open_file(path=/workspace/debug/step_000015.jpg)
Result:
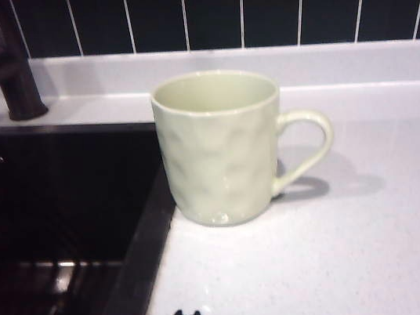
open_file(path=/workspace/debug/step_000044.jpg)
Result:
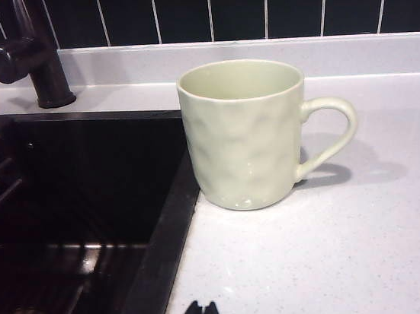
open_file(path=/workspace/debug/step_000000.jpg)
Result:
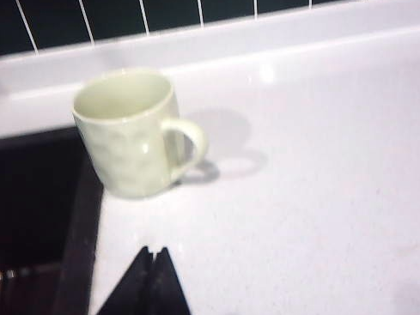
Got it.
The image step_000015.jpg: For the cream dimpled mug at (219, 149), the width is 12.0 cm.
